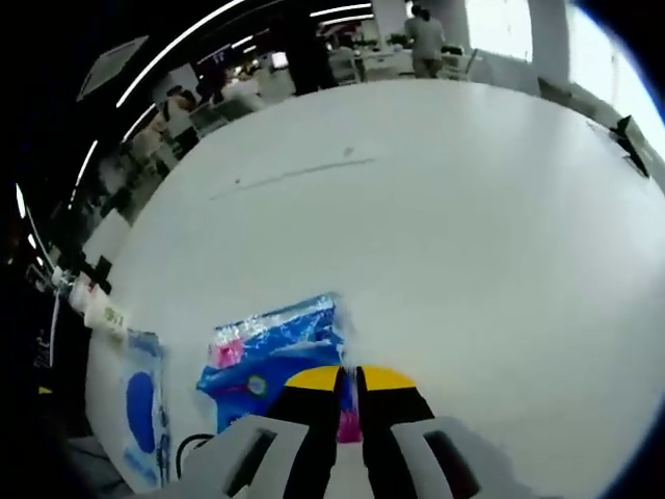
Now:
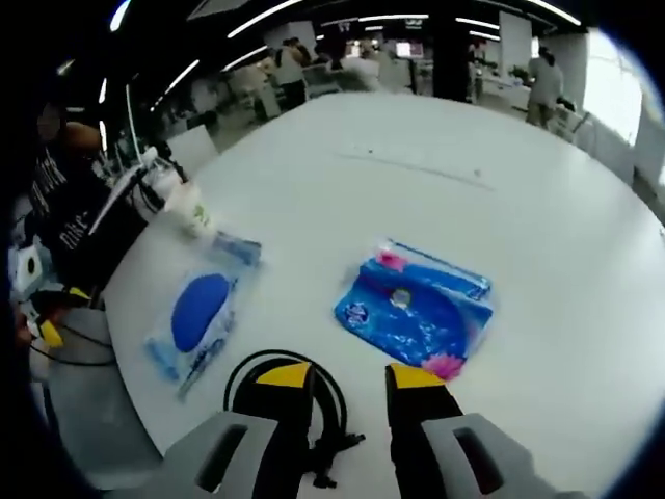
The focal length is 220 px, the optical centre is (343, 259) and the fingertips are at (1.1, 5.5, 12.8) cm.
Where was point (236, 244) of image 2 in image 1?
[141, 338]
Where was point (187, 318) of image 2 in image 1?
[137, 421]
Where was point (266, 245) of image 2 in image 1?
[165, 328]
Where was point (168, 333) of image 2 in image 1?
[133, 439]
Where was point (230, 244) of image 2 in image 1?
[137, 340]
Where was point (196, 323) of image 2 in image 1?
[144, 424]
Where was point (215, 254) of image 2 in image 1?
[132, 353]
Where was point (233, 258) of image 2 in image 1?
[143, 353]
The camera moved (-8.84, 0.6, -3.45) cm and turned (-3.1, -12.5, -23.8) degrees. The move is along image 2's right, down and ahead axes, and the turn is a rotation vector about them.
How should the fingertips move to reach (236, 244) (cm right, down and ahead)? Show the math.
Same point in image 1: (141, 338)
Lens distortion: too large to triangulate
Depth by eye: about 25.9 cm
Right of the camera: about -13.8 cm
Down from the camera: about -1.9 cm
From the fingertips = (right, down, depth) - fingertips = (-13.8, -1.9, 25.9) - (1.1, 5.5, 12.8) = (-14.9, -7.4, 13.1) cm
Between the fingers? no
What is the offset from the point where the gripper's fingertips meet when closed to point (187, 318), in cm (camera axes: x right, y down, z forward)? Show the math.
Same point in image 1: (137, 421)
Lens distortion: too large to triangulate
Depth by eye: about 22.0 cm
Right of the camera: about -19.7 cm
Down from the camera: about 7.5 cm
From the fingertips = (right, down, depth) - fingertips = (-19.7, 7.5, 22.0) - (1.1, 5.5, 12.8) = (-20.8, 2.0, 9.2) cm
Between the fingers? no
